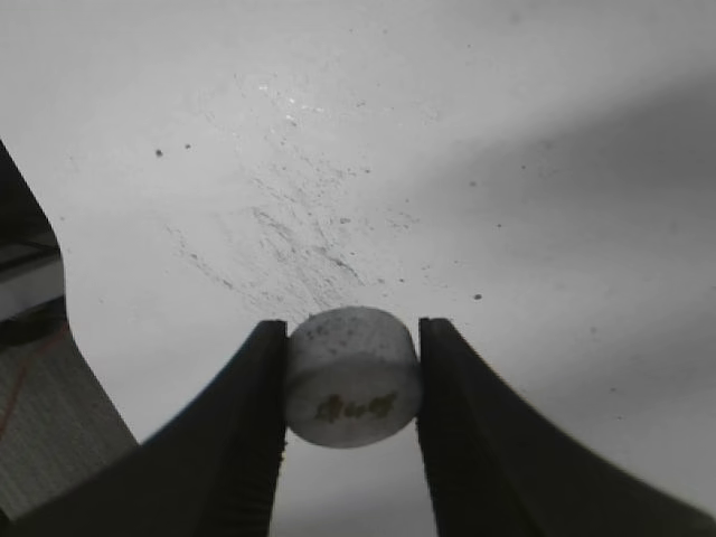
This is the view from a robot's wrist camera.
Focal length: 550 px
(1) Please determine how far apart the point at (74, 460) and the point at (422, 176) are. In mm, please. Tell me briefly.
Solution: My estimate is 1215 millimetres.
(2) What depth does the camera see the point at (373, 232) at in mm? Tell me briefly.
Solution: Around 217 millimetres.
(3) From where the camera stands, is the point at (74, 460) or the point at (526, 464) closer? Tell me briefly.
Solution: Closer: the point at (526, 464)
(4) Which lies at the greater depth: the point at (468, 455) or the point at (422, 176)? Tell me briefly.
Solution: The point at (422, 176), it's more distant.
